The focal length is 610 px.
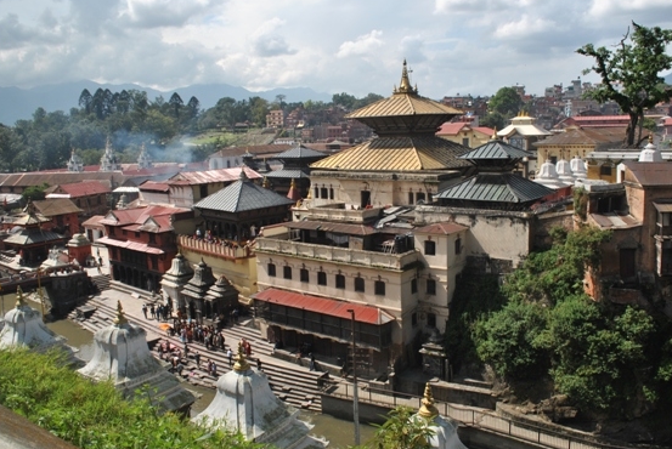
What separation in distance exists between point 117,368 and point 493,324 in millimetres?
19131

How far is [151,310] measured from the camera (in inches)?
1720

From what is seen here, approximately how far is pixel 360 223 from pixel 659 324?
16.7 metres

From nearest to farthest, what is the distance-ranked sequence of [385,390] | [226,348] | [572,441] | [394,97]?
1. [572,441]
2. [385,390]
3. [226,348]
4. [394,97]

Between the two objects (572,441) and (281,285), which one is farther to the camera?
(281,285)

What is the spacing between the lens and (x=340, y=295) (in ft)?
113

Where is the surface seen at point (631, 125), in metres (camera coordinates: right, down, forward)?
(20.88, -7.01, 42.71)

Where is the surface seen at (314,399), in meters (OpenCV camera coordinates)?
(-1.13, 9.10, 31.69)

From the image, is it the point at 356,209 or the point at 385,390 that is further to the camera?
the point at 356,209

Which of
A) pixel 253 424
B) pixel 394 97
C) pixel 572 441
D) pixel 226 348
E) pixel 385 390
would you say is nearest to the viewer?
pixel 253 424

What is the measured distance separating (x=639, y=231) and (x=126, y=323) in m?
23.1

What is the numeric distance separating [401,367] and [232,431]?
20.8 meters

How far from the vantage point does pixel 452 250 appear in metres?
32.4

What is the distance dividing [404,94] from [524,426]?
2685 cm

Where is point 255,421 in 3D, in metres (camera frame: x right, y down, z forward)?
(-1.80, 4.44, 13.75)

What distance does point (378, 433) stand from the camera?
10.5 metres

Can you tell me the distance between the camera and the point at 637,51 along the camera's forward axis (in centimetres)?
3909

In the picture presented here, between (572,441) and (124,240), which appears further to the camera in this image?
(124,240)

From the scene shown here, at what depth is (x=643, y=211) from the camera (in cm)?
2802

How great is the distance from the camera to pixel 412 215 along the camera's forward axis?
36580mm

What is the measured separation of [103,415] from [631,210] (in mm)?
25786

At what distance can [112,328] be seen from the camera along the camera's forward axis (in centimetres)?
1673

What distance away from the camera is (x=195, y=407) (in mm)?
31441
